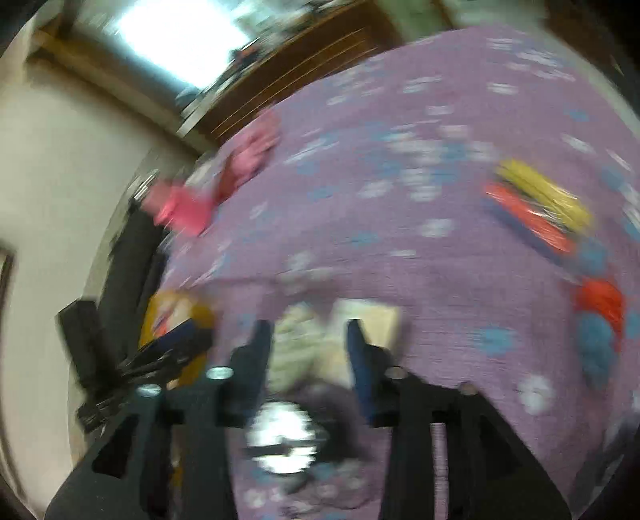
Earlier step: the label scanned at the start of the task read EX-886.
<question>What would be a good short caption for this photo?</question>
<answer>Black gripper above a cluttered table</answer>
<question>Guess how far the surface at (154, 227) is from the lens. Give it in centimetres. Round it. Format: JSON</question>
<answer>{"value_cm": 123}</answer>
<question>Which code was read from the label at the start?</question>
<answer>EX-886</answer>
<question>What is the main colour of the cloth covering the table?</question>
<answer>Purple</answer>
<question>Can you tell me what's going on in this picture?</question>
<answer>A blurry, tilted view shows a black gripper over a table with a patterned cloth, with a pale item between its jaws and several colourful objects around the edges.</answer>
